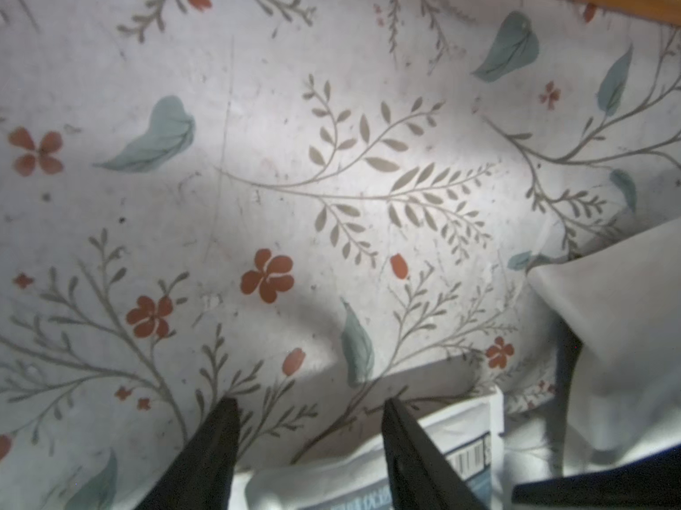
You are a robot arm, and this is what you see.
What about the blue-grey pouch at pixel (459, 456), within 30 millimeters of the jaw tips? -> nope
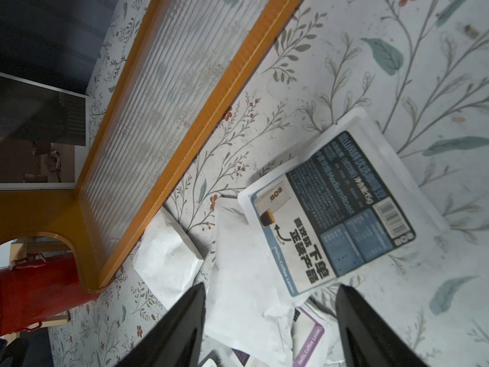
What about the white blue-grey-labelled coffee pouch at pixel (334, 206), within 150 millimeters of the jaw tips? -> yep
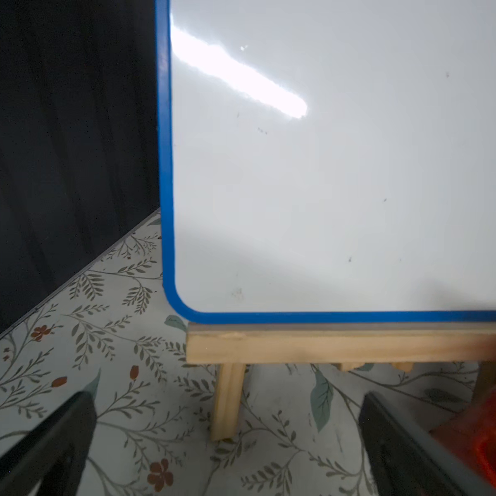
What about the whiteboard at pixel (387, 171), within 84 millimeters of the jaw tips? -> nope
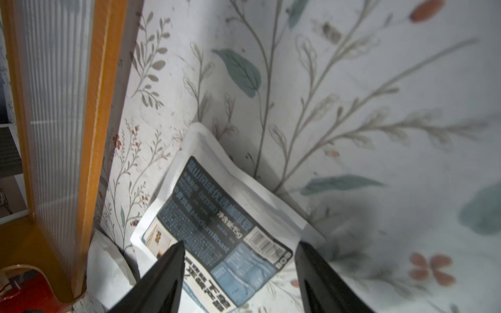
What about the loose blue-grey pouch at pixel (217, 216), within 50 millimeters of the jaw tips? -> yep
